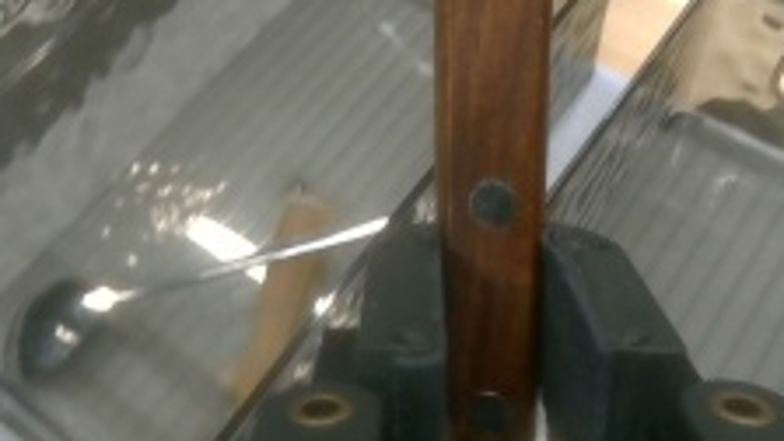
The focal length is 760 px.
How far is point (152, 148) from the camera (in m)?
0.342
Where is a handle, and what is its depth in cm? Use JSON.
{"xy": [488, 26], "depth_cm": 8.4}
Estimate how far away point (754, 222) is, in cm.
30.7
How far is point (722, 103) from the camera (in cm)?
32.1
